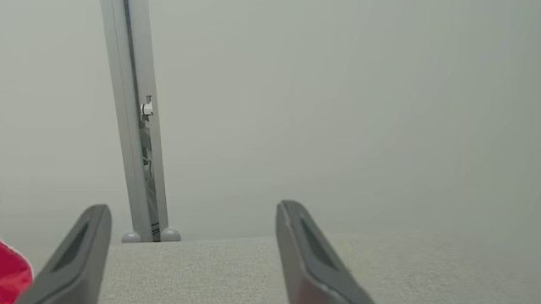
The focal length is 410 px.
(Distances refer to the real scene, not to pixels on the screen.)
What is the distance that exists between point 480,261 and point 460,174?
347 millimetres

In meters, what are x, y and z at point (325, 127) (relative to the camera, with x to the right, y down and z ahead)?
(0.089, -0.042, 0.731)

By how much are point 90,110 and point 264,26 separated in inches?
12.70

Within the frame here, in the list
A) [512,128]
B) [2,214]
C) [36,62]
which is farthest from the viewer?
[512,128]

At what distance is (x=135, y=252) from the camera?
446 millimetres

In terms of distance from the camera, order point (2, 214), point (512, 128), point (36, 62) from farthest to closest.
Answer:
1. point (512, 128)
2. point (2, 214)
3. point (36, 62)

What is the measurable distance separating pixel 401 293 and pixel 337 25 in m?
0.434

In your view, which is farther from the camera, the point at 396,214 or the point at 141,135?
the point at 396,214

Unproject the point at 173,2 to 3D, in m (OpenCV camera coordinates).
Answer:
(-0.153, -0.237, 0.629)

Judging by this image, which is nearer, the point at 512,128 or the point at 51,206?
the point at 51,206

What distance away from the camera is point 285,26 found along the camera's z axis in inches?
26.29

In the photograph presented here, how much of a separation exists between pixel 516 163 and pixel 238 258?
586 millimetres

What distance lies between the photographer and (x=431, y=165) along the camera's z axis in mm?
780

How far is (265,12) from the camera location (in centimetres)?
65.6

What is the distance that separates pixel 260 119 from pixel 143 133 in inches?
8.10

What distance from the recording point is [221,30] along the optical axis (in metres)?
0.653

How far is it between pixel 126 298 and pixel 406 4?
23.46 inches

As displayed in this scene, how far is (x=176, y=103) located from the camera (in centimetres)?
67.9

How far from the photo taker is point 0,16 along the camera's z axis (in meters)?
0.583

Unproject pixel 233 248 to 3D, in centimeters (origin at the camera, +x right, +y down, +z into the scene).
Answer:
(-4.3, 10.9, 46.7)

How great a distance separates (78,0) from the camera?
1.965 ft

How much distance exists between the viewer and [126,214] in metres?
0.727
